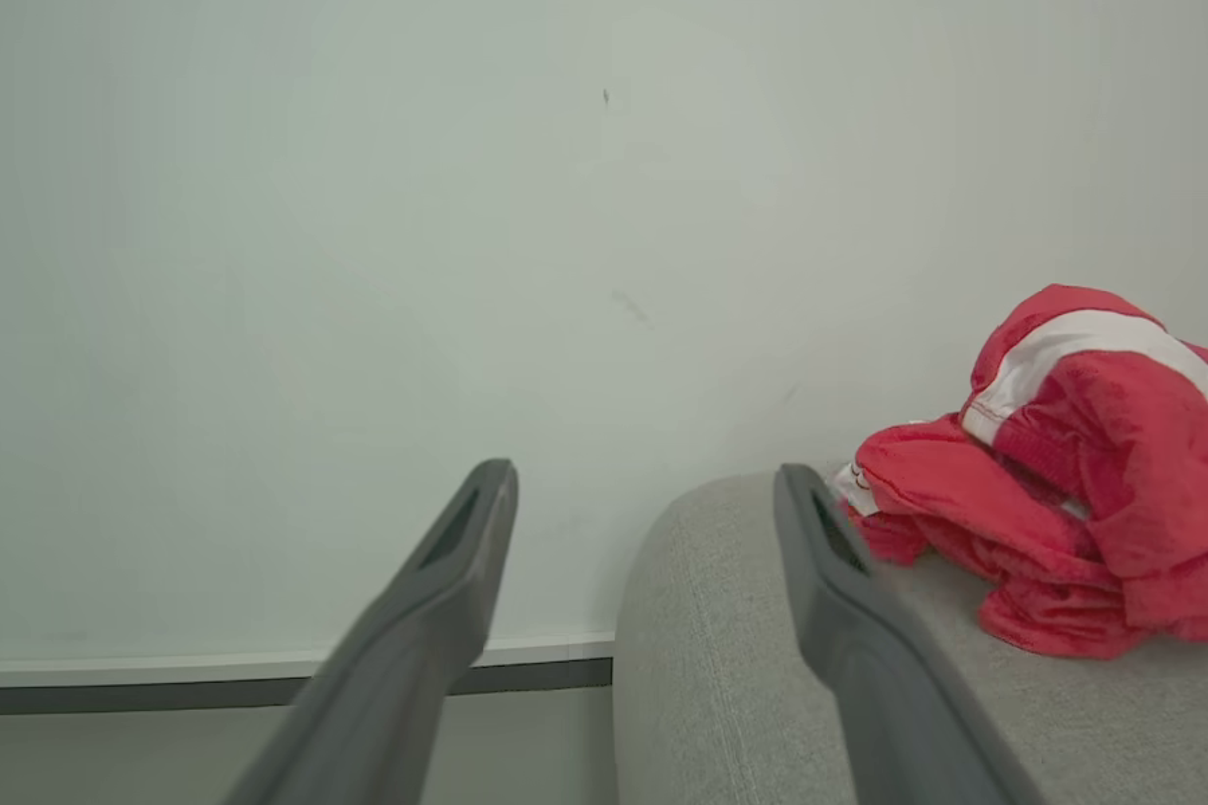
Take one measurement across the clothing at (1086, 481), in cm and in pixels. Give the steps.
Physical size ≈ 16.1 cm
Edges: (1006, 639), (1165, 330)
Size in pixels = √((1165 - 1006)² + (639 - 330)²) = 348 px
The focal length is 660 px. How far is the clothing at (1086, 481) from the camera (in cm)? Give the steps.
Depth = focal length · physical size / size in pixels = 660 · 16.1 / 348 = 30.5 cm
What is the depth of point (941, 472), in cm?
31.6
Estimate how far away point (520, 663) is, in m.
0.71
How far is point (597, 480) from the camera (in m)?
0.64
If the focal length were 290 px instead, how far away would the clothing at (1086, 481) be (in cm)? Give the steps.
Depth = focal length · physical size / size in pixels = 290 · 16.1 / 348 = 13.4 cm
